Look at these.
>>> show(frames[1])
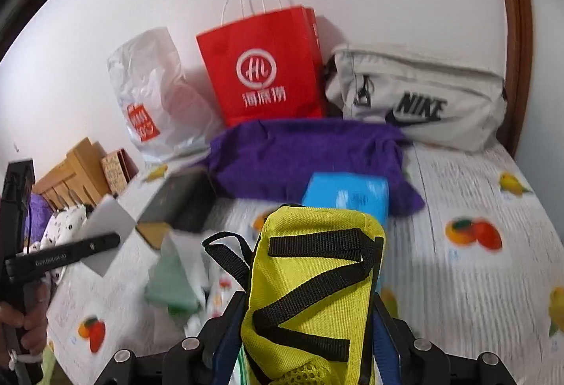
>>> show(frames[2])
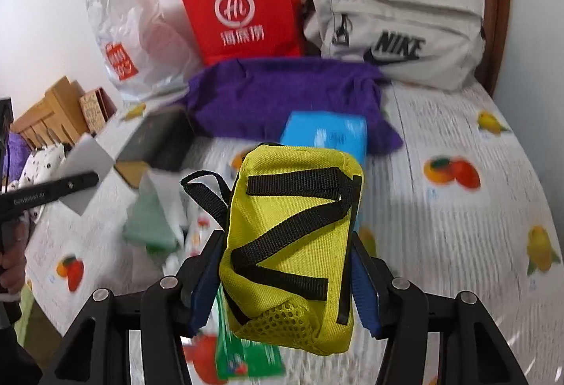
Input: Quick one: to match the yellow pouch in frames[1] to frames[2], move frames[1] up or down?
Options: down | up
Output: up
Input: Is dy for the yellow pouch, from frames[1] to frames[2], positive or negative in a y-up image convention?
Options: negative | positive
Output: positive
